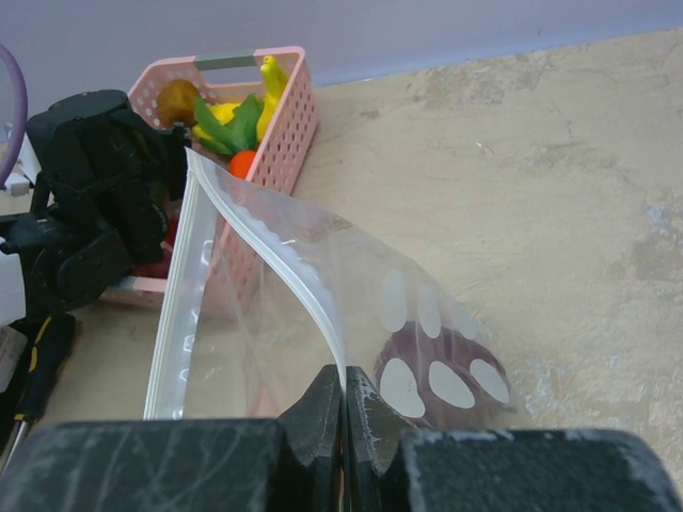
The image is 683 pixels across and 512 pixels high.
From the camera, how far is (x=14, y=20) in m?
0.581

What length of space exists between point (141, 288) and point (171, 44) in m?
0.364

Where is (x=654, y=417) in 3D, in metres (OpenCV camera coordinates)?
(0.208, 0.107, 0.299)

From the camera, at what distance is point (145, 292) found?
0.389 meters

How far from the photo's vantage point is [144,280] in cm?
38.6

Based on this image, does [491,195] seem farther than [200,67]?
No

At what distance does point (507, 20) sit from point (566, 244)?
0.302 m

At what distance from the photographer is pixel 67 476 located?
31 millimetres

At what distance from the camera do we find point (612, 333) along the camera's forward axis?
13.21 inches

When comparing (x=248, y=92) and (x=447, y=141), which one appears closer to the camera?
(x=447, y=141)

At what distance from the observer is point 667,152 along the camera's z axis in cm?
41.3

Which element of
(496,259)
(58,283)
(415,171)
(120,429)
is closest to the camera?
(120,429)

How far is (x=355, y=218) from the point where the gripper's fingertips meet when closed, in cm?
32.1

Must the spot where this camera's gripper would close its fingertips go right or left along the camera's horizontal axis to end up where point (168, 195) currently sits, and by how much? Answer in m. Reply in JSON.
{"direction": "left", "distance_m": 0.144}

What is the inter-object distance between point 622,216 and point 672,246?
0.045m

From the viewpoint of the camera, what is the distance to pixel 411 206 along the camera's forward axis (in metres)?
0.449

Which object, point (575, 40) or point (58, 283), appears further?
point (575, 40)

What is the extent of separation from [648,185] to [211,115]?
0.436 meters

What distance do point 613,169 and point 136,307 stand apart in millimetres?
473

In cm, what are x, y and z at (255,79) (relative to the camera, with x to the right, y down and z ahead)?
(-9.9, -20.5, 54.0)

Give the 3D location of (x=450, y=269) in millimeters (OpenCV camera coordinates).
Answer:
(95, 11, 399)

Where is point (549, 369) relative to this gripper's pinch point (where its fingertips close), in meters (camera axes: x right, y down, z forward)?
(0.151, 0.045, 0.187)

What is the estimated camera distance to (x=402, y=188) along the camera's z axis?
465 mm

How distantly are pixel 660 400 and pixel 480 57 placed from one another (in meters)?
0.435

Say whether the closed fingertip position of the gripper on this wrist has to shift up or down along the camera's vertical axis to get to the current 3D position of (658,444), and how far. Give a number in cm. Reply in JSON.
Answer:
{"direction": "down", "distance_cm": 8.3}

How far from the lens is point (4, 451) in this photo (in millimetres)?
404

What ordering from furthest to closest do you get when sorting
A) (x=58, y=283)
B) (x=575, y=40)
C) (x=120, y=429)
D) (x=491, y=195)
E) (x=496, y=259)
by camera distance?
(x=575, y=40) → (x=491, y=195) → (x=496, y=259) → (x=58, y=283) → (x=120, y=429)
